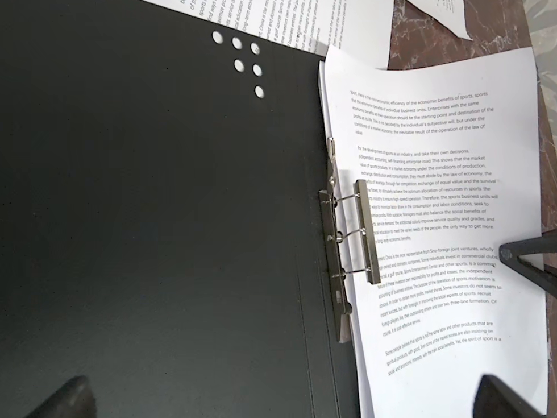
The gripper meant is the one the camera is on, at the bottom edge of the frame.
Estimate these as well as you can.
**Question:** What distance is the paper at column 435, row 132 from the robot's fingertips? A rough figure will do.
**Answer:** Distance is 31 centimetres.

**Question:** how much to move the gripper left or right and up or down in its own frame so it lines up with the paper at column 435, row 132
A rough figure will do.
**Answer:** The gripper should go 15 centimetres to the right and 4 centimetres down.

